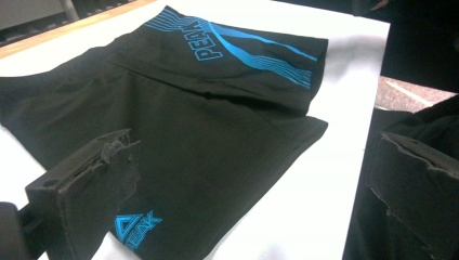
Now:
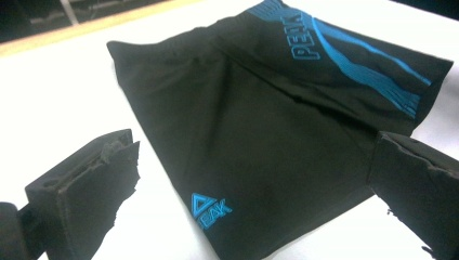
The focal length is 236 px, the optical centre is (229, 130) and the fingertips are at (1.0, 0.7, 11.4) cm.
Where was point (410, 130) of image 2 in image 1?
[310, 98]
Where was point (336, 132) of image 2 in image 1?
[249, 116]
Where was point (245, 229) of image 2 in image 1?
[179, 233]
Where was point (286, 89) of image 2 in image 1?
[195, 89]
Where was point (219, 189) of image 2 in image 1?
[144, 202]
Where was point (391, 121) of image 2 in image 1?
[293, 95]
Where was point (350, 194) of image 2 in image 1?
[273, 168]
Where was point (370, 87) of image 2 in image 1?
[270, 71]
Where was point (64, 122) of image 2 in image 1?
out of view
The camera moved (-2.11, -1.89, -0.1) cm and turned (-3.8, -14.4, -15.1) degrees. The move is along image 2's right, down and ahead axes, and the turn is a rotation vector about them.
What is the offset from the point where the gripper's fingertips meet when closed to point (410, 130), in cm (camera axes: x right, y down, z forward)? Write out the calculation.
Same point in image 1: (310, 98)
Lens distortion: small
Corrected for the turn = (310, 98) rotated by (3.8, 14.4, 15.1) degrees = (394, 111)
Parallax in y = 111 - 130 = -19 px
Pixels from centre = 111 - 130 = -19 px
Depth = (focal length * move down - pixels from centre * move ahead) / parallax = (236 * (-1.89) - (-19) * (-0.1)) / (-19) = (-446.04 - 1.9) / (-19) = -447.94 / (-19) = 23.6 cm
Right of the camera ~ 18.3 cm
Down from the camera ~ 0.0 cm
From the fingertips = (right, down, depth) - fingertips = (18.3, 0.0, 23.6) - (1.0, 0.7, 11.4) = (17.3, -0.7, 12.2) cm
Between the fingers? no
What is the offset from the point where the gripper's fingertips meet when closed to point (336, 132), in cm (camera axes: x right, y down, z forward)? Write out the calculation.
Same point in image 1: (249, 116)
Lens distortion: small
Corrected for the turn = (249, 116) rotated by (3.8, 14.4, 15.1) degrees = (316, 113)
Parallax in x = 316 - 336 = -20 px
Pixels from centre = 316 - 229 = 87 px
Depth = (focal length * move right - pixels from centre * move ahead) / parallax = (236 * (-2.11) - 87 * (-0.1)) / (-20) = (-497.96 - (-8.7)) / (-20) = -489.26 / (-20) = 24.5 cm
Right of the camera = (x - centre x) * depth / focal length = (336 - 229) * 24.5 / 236 = 11.1 cm
Down from the camera = (y - centre y) * depth / focal length = (132 - 130) * 24.5 / 236 = 0.2 cm
From the fingertips = (right, down, depth) - fingertips = (11.1, 0.2, 24.5) - (1.0, 0.7, 11.4) = (10.1, -0.5, 13.1) cm
Between the fingers? no
